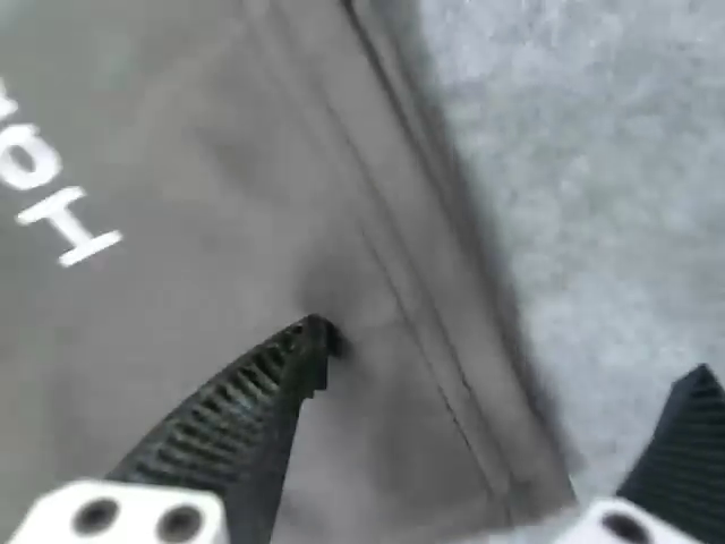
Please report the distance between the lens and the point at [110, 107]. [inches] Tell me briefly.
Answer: The distance between the lens and the point at [110, 107] is 5.0in.
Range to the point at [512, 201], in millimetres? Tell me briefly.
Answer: Relative to the camera, the point at [512, 201] sits at a depth of 121mm.
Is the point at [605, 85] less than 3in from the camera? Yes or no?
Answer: no
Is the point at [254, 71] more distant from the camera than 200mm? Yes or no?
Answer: no
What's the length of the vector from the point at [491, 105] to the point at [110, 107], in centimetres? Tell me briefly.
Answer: As the crow flies, the point at [491, 105] to the point at [110, 107] is 9.1cm.
